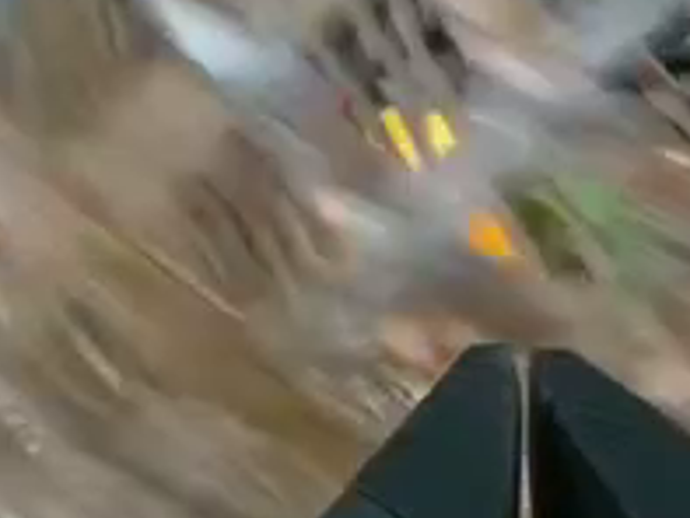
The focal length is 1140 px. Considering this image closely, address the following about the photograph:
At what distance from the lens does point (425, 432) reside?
8.5cm

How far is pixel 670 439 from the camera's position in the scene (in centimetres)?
8.2

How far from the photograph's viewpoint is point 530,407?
9.4cm

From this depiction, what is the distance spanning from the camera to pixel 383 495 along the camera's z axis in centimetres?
7.4

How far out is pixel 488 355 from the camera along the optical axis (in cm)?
10.4

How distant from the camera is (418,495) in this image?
7.4 centimetres
